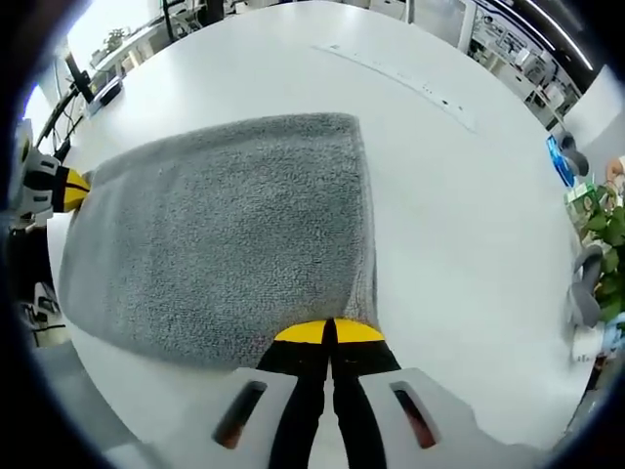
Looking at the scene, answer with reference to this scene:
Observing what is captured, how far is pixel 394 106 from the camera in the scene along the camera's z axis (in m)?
0.200

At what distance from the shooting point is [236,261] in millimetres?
121

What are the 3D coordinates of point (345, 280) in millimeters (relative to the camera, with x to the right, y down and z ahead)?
(13, 32, 121)

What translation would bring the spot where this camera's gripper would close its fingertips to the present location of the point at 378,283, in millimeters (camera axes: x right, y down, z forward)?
(26, -18, 6)

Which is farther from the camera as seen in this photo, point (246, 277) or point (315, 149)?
point (315, 149)

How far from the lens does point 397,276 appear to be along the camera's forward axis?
0.137m

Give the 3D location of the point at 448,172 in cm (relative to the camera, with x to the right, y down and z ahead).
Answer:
(12.6, -5.6, 17.6)

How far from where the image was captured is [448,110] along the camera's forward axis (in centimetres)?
21.7

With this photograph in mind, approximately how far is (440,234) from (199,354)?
20.0 centimetres

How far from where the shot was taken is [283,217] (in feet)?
0.433

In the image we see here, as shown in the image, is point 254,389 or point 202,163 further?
point 202,163

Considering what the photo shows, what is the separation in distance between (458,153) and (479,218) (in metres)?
0.079

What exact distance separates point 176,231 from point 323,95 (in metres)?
0.196

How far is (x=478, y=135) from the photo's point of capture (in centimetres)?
21.1

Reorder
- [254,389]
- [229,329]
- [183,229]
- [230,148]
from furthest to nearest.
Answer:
[230,148] > [183,229] > [229,329] > [254,389]

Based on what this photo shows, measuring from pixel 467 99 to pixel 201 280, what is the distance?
1.469 feet

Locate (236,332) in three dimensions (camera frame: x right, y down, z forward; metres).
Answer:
(-0.052, 0.063, 0.105)

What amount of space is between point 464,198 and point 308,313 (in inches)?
6.88

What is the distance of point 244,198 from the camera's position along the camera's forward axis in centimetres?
13.5

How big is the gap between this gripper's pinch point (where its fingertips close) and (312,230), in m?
0.057

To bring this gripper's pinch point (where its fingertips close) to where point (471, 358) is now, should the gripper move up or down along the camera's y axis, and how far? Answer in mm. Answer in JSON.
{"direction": "down", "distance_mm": 58}

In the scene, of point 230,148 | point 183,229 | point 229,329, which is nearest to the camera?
point 229,329

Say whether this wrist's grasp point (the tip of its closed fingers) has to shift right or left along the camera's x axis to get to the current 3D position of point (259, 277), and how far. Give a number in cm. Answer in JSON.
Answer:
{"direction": "left", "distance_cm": 5.0}

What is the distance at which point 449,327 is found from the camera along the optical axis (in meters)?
0.127

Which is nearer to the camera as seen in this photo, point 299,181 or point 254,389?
point 254,389

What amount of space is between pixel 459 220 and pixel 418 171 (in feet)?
0.193

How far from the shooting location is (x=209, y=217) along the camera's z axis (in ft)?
0.425
